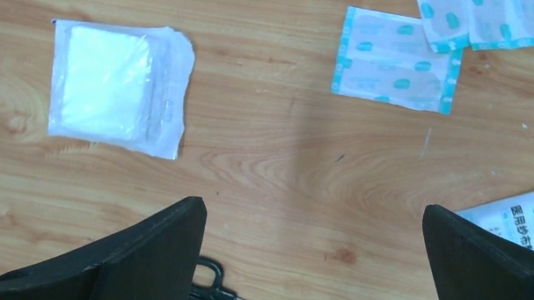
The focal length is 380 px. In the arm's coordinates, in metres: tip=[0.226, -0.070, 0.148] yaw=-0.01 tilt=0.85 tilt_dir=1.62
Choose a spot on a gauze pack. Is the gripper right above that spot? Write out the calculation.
Gauze pack: at (391, 70)
Spot straight below the gripper: (326, 184)
Offset right in the picture ≈ 0.045 m
Offset up in the picture ≈ 0.084 m
Picture right, in the arm's axes = (cos(yaw), sin(yaw)) = (cos(-0.01), sin(-0.01)) = (1.000, -0.010)
Picture up, in the arm's axes = (-sin(yaw), cos(yaw)) = (0.010, 1.000)
Move = offset right × picture right + offset up × picture up = 0.045 × (1.000, -0.010) + 0.084 × (0.010, 1.000) = (0.046, 0.084) m
New position = tip + move = (0.226, -0.070) + (0.046, 0.084) = (0.272, 0.014) m
Distance to move = √(0.046² + 0.084²) = 0.096 m
Lined up (within 0.02 m)? 0.096 ≥ 0.02, so no
